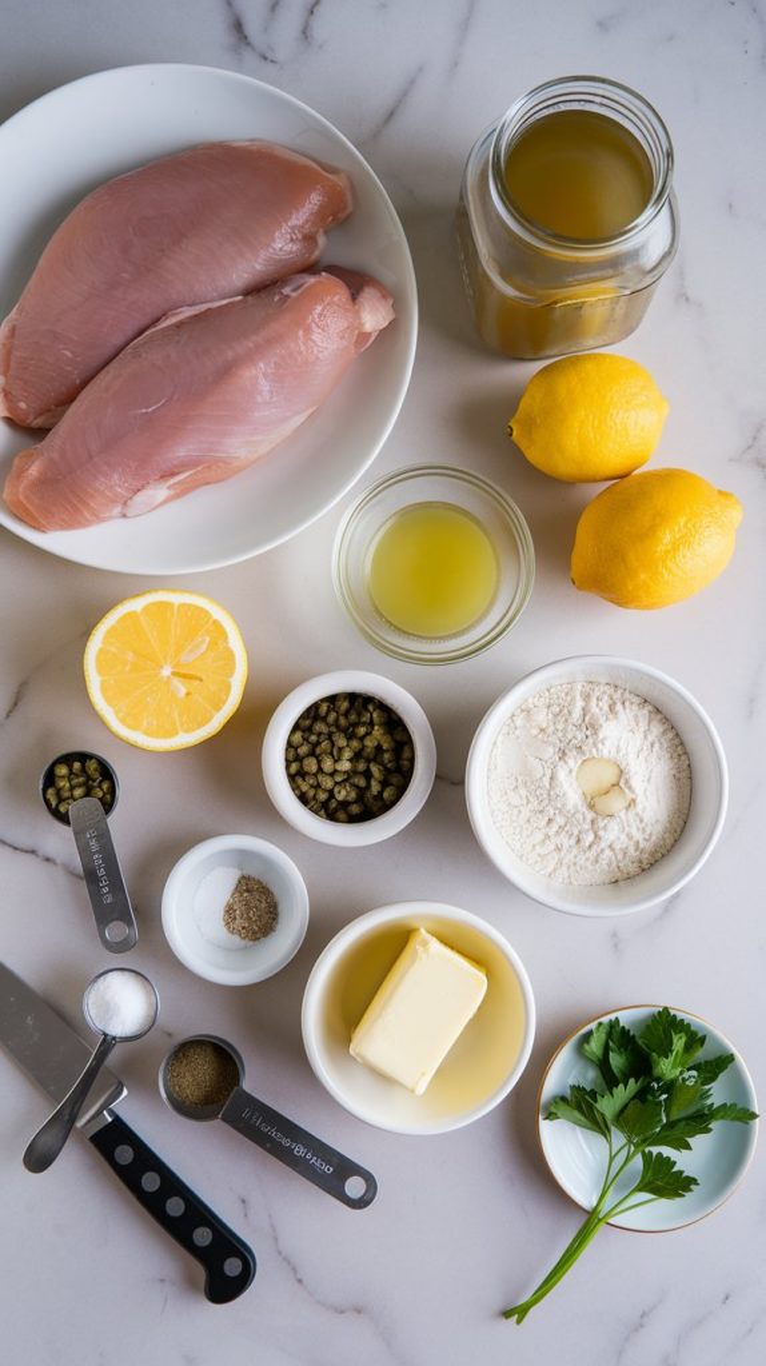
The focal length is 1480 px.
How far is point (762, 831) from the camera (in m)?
0.739
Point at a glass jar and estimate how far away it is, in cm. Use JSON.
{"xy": [547, 263], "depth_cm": 63.3}
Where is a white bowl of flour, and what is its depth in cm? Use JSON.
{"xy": [602, 799], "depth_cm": 68.8}
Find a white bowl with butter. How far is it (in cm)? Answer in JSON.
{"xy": [474, 1043], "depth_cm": 71.7}
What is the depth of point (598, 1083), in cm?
72.8
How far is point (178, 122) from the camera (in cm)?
68.2
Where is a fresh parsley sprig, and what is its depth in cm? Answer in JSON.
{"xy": [641, 1118], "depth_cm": 70.0}
